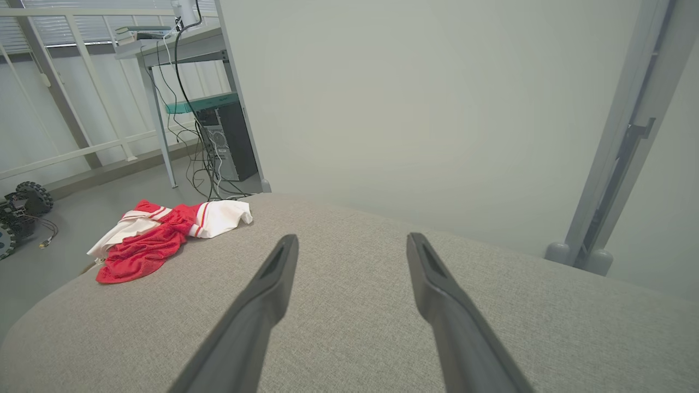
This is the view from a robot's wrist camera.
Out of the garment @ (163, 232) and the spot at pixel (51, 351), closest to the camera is the spot at pixel (51, 351).
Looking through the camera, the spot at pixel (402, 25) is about 556 mm away.
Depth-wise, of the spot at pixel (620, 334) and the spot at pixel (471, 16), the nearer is the spot at pixel (620, 334).
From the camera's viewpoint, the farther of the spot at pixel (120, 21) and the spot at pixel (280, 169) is the spot at pixel (120, 21).
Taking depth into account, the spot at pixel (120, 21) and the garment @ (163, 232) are 2780 mm apart.
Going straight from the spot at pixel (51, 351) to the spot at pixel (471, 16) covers 793 mm.
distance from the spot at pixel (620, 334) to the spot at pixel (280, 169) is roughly 955 mm
